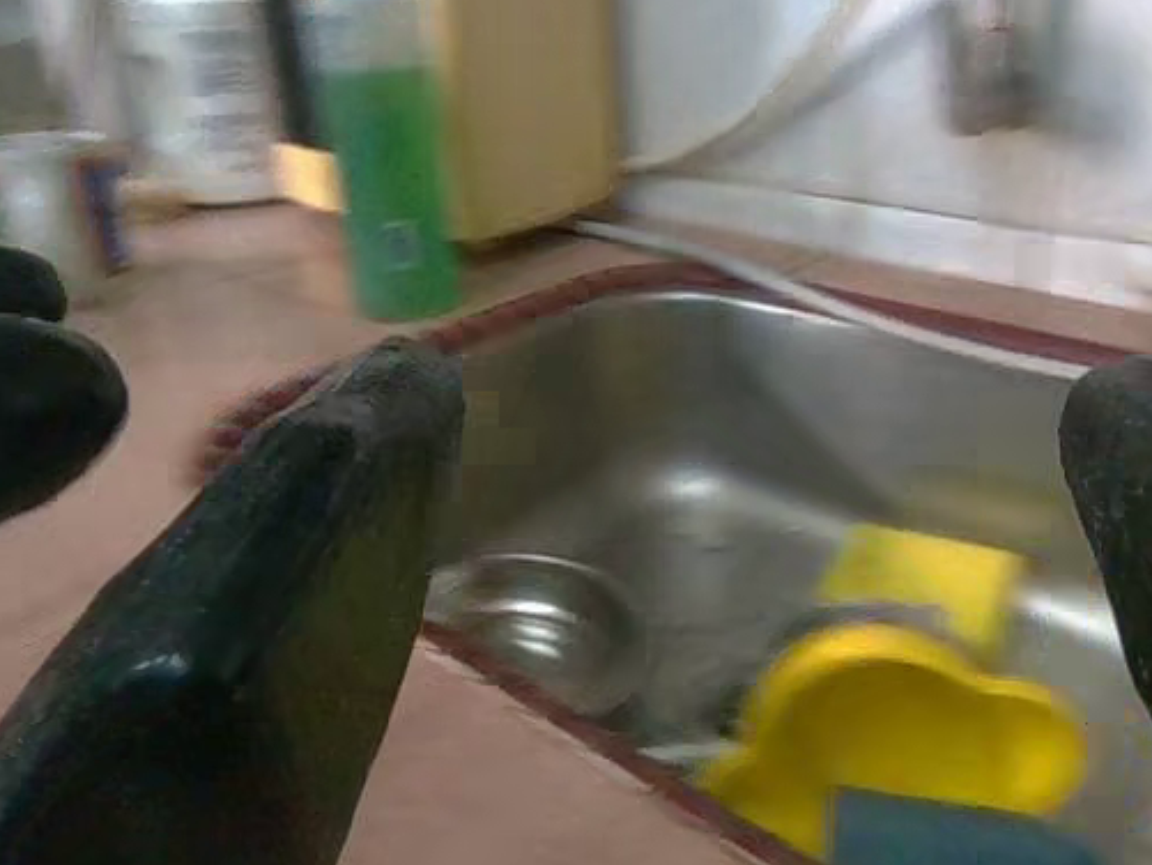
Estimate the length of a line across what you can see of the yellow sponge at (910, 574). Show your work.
Actual size ~ 9.3 cm
Edge pixels: (845, 550), (1008, 612)
Size in the image = sqrt((1008 - 845)**2 + (612 - 550)**2) = 174 px
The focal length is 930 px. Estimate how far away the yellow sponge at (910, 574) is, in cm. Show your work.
Depth = focal length * actual size / size in the image = 930 * 9.3 / 174 = 49.7 cm
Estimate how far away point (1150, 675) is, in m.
0.081
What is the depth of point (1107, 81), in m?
0.487
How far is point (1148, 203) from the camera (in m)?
0.493
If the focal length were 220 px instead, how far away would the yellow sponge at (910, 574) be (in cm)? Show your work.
Depth = focal length * actual size / size in the image = 220 * 9.3 / 174 = 11.8 cm
